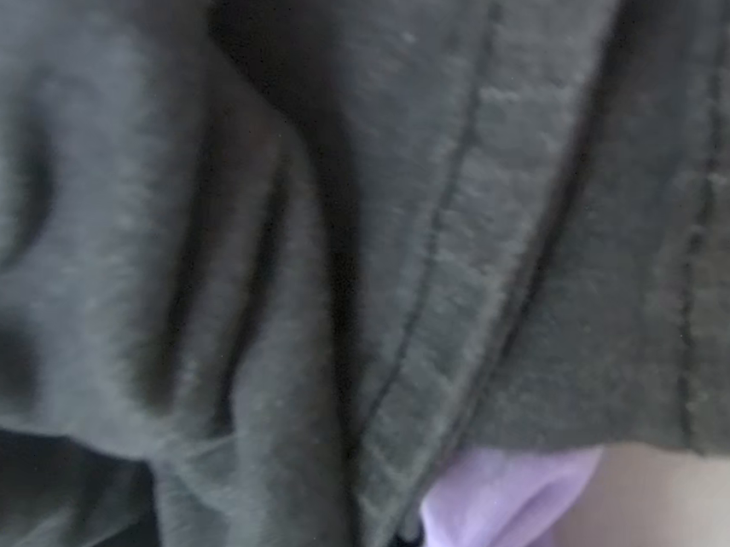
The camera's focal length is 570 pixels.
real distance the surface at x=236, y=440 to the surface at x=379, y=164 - 4.2 cm
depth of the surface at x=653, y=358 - 6.9 cm
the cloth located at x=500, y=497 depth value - 8.6 cm
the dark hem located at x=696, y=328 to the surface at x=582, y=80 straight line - 3.2 cm
